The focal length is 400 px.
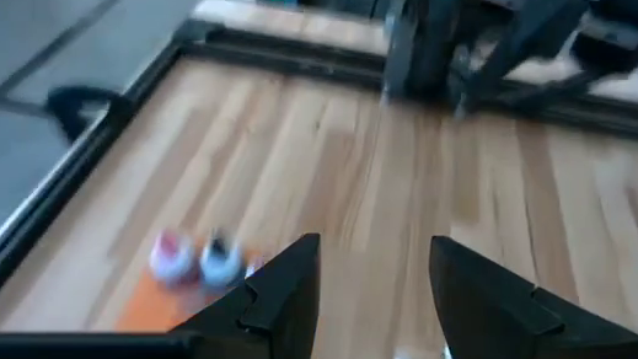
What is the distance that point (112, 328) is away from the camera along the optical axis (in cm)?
34.7

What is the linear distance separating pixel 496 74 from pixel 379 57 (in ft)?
1.329

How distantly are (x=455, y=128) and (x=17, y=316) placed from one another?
1.668 feet

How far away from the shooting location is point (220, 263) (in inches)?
11.22

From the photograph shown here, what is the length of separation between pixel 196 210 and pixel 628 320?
44.8 cm

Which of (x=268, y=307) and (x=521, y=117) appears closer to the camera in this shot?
(x=268, y=307)

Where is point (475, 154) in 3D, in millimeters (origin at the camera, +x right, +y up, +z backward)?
(200, 32, -497)

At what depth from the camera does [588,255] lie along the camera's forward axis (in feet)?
1.336

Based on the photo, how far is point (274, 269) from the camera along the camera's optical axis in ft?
0.266

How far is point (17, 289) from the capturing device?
1.211 ft

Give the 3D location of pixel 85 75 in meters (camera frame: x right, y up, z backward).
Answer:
(-1.053, 0.470, -1.873)

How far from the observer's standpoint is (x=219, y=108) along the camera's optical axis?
20.90 inches

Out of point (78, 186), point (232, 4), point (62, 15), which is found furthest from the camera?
point (62, 15)

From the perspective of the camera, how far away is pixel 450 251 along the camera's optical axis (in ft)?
0.300

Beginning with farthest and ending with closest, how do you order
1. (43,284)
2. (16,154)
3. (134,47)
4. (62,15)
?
(62,15) > (134,47) > (16,154) > (43,284)

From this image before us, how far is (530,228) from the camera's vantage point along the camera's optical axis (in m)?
0.427

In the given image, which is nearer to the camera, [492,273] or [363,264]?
[492,273]

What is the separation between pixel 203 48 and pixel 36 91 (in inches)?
63.31

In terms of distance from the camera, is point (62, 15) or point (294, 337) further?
point (62, 15)

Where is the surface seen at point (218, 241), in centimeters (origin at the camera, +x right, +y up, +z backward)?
(-7.2, -4.5, -29.2)

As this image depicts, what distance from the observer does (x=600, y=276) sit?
0.393 metres

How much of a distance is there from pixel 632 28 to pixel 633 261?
316 millimetres

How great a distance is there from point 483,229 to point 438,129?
0.514 feet
